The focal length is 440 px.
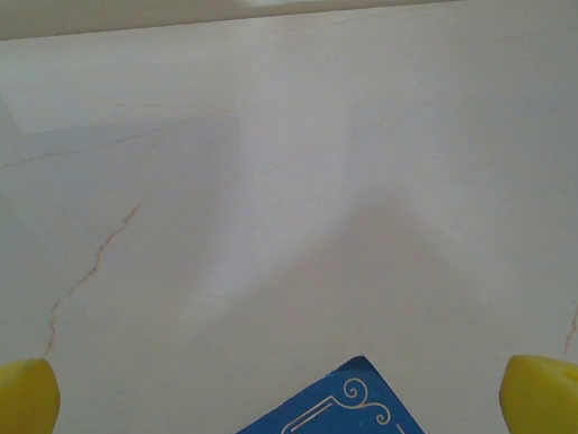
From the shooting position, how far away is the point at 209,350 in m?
0.17

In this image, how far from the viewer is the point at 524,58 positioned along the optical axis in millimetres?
319

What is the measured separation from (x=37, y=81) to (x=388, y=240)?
0.29m

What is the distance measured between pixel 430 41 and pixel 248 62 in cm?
14.1

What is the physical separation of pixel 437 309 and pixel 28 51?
38.5cm

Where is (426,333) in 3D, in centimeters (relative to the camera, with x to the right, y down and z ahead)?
(5.4, 4.6, 17.7)

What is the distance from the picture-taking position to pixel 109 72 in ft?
1.10

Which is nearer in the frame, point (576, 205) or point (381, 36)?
point (576, 205)

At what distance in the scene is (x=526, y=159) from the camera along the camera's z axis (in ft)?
0.80

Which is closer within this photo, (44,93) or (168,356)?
(168,356)

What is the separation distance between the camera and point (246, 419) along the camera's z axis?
0.16 metres

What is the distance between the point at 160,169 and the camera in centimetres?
25.3

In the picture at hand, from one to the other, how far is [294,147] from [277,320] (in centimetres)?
11.4

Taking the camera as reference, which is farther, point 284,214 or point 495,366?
point 284,214

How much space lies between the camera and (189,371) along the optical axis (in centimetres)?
17.0

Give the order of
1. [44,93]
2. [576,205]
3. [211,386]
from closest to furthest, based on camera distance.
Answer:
1. [211,386]
2. [576,205]
3. [44,93]

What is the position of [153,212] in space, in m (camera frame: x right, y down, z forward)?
(-0.071, -0.002, 0.229)

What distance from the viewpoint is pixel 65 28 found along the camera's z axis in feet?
1.38

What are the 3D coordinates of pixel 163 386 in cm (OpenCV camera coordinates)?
(-4.8, 6.4, 16.6)

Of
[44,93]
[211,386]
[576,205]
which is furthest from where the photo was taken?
[44,93]

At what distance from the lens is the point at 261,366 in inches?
6.69

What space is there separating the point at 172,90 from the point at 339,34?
5.67 inches

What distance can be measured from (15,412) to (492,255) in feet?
0.62
